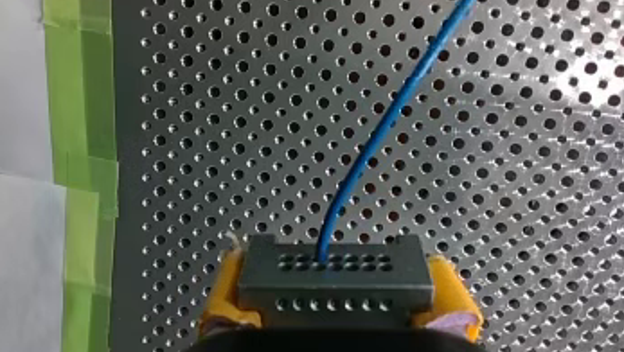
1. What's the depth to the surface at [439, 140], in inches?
15
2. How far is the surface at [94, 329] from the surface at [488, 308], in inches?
13
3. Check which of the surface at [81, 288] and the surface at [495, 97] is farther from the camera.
surface at [81, 288]
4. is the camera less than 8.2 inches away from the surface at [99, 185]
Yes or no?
No.
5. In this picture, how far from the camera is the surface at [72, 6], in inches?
16
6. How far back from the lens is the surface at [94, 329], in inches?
18
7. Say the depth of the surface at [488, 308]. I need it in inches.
16
